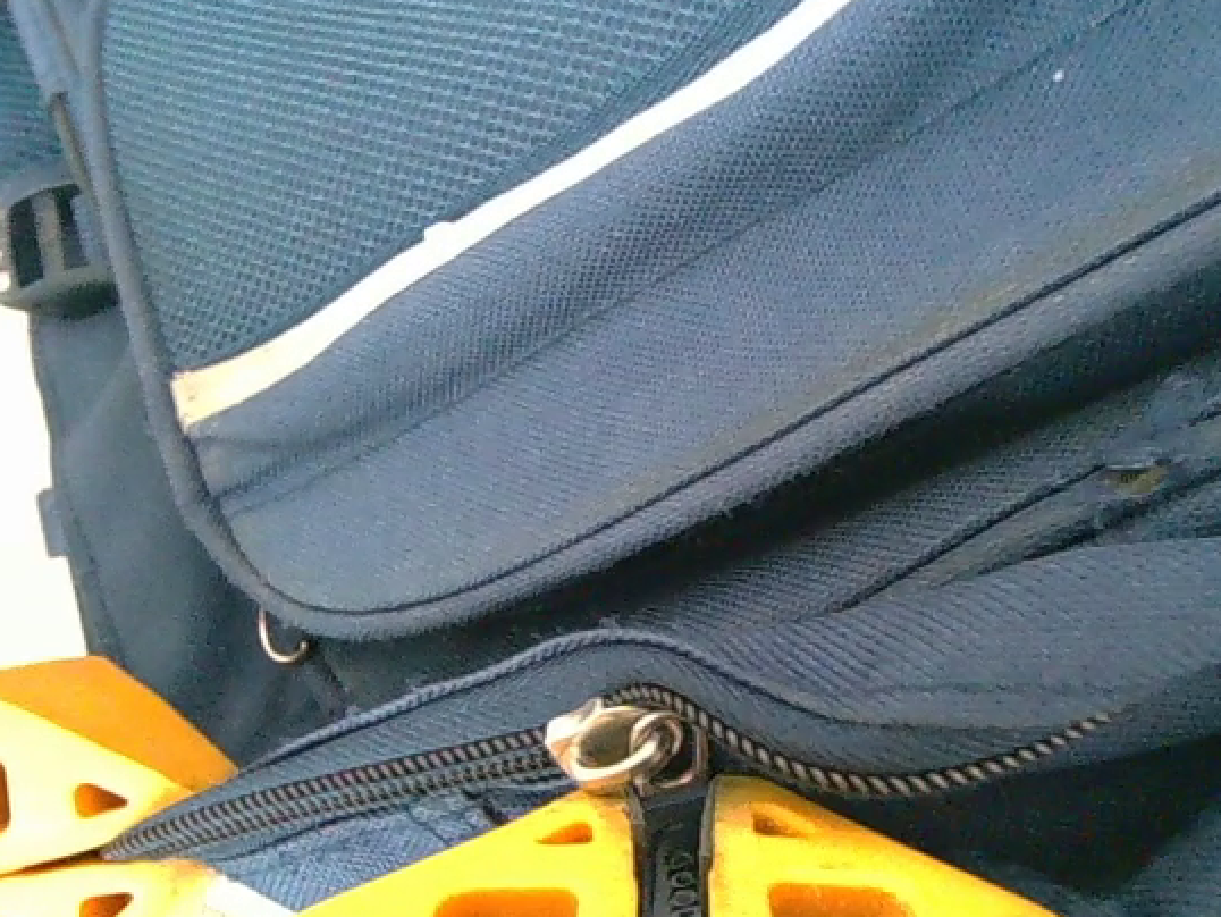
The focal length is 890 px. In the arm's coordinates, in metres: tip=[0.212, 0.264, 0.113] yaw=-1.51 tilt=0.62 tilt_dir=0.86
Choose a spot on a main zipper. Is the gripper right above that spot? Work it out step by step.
Main zipper: at (620, 743)
Spot straight below the gripper: (691, 844)
Gap right in the picture ≈ -0.004 m
Gap up in the picture ≈ 0.012 m
Picture right, in the arm's axes = (cos(yaw), sin(yaw)) = (cos(-1.51), sin(-1.51)) = (0.061, -0.998)
Picture up, in the arm's axes = (-sin(yaw), cos(yaw)) = (0.998, 0.061)
Move = gap right × picture right + gap up × picture up = -0.004 × (0.061, -0.998) + 0.012 × (0.998, 0.061) = (0.012, 0.005) m
Target = tip + move = (0.212, 0.264) + (0.012, 0.005) = (0.224, 0.269) m
Distance to move = √(0.012² + 0.005²) = 0.013 m
Lined up (within 0.02 m)? 0.013 < 0.02, so yes
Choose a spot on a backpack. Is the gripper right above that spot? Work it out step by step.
Backpack: at (863, 373)
Spot straight below the gripper: (691, 844)
Gap right in the picture ≈ 0.016 m
Gap up in the picture ≈ 0.049 m
Picture right, in the arm's axes = (cos(yaw), sin(yaw)) = (cos(-1.51), sin(-1.51)) = (0.061, -0.998)
Picture up, in the arm's axes = (-sin(yaw), cos(yaw)) = (0.998, 0.061)
Move = gap right × picture right + gap up × picture up = 0.016 × (0.061, -0.998) + 0.049 × (0.998, 0.061) = (0.050, -0.013) m
Target = tip + move = (0.212, 0.264) + (0.050, -0.013) = (0.262, 0.251) m
Distance to move = √(0.050² + (-0.013)²) = 0.052 m
Lined up (within 0.02 m)? 0.052 ≥ 0.02, so no
